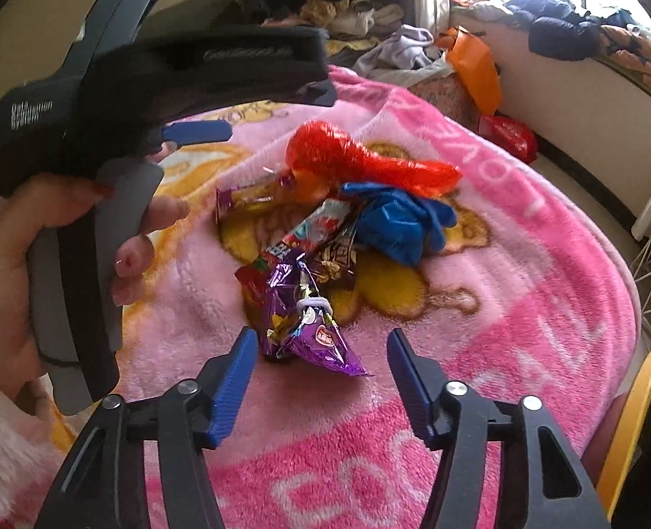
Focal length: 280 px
The photo places the purple wrapper at x=310, y=329 at a depth of 13.3 cm.
Of the red bag at x=360, y=159 and the blue bag at x=396, y=221, the shallower in depth is the blue bag.
The spot at pixel x=502, y=380 sits 12.5 cm from the camera.
